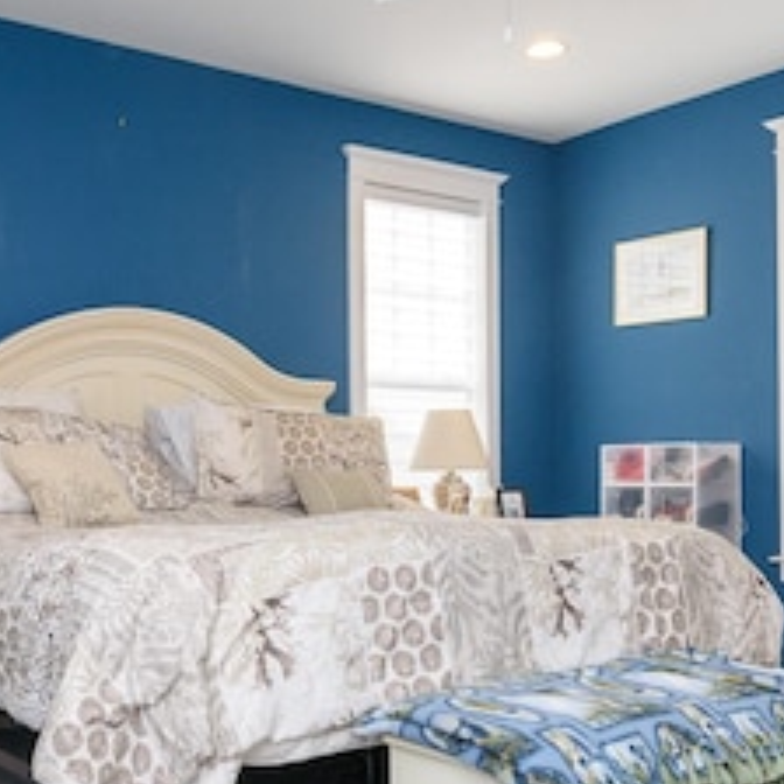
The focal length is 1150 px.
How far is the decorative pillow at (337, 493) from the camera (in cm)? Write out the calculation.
Endpoints: (294, 491), (389, 487)
True span: about 35.4 cm
Span in pixels = sqrt((389 - 294)^2 + (491 - 487)^2) = 95 px
Depth = focal length * true span / span in pixels = 1150 * 35.4 / 95 = 428.5 cm
